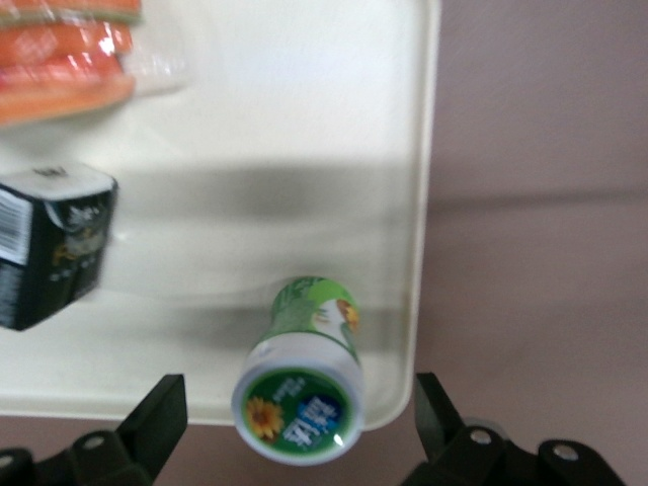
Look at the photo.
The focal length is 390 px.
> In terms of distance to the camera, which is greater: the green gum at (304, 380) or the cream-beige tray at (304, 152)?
cream-beige tray
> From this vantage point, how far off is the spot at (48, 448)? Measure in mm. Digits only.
286
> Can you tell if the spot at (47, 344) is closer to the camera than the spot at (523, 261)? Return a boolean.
false
